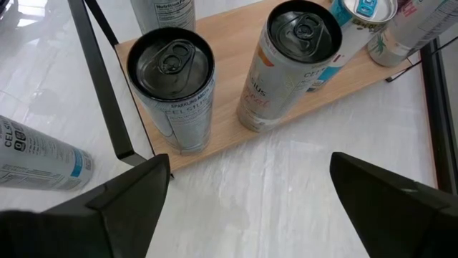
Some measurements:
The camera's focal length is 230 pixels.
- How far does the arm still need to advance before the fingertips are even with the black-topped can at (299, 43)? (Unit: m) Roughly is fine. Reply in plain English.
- The fingertips would draw level with the black-topped can at (299, 43) after a forward move of 0.08 m.
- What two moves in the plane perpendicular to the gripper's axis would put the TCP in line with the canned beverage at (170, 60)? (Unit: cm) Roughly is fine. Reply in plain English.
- The alignment correction needed for the canned beverage at (170, 60) in gripper coordinates is 5 cm left and 4 cm up.
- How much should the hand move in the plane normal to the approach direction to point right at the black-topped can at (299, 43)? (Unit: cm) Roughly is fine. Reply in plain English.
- The sideways and vertical offset from the gripper's axis to the black-topped can at (299, 43) is 4 cm right and 6 cm up.
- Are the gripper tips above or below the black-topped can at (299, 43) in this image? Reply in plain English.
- The gripper tips appear below the black-topped can at (299, 43) in the image.
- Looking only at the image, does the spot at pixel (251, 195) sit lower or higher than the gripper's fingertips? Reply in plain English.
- The spot at pixel (251, 195) is lower in the image.
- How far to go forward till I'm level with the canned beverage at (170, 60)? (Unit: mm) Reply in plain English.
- The axial distance from the jaws to the canned beverage at (170, 60) is 58 mm.
